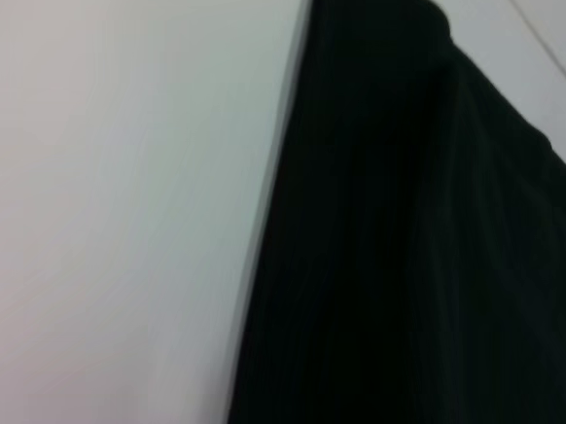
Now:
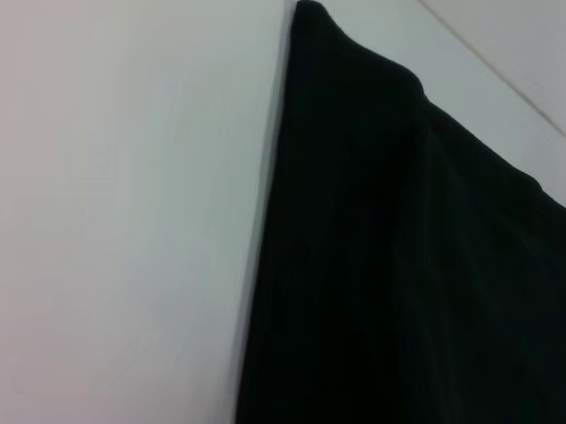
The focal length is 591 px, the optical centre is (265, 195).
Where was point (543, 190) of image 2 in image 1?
[552, 149]
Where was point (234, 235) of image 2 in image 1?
[252, 135]
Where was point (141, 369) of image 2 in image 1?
[150, 249]
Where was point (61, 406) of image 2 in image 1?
[68, 271]
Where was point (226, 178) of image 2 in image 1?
[249, 75]
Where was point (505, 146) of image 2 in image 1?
[523, 96]
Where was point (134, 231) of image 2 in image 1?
[153, 112]
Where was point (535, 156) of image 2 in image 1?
[551, 111]
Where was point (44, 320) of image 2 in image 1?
[56, 183]
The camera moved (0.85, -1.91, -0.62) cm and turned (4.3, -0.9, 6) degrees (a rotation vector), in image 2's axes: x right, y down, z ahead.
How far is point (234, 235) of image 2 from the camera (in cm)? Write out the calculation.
Same point in image 1: (252, 135)
Lens distortion: small
Corrected for the turn = (252, 135) rotated by (-4.3, 0.9, -6) degrees = (257, 181)
Disparity in y = 181 − 235 = -54 px
Pixels from centre = 181 − 195 = -14 px
Depth = (focal length × move down − pixels from centre × move ahead) / disparity = (591 × (-1.91) − (-14) × (-0.62)) / (-54) = (-1128.81 − 8.68) / (-54) = -1137.49 / (-54) = 21.1 cm
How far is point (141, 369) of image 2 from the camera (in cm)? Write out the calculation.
Same point in image 1: (150, 249)
Lens distortion: small
Corrected for the turn = (150, 249) rotated by (-4.3, 0.9, -6) degrees = (167, 305)
Disparity in y = 305 − 369 = -64 px
Pixels from centre = 305 − 195 = 110 px
Depth = (focal length × move down − pixels from centre × move ahead) / disparity = (591 × (-1.91) − 110 × (-0.62)) / (-64) = (-1128.81 − (-68.2)) / (-64) = -1060.61 / (-64) = 16.6 cm
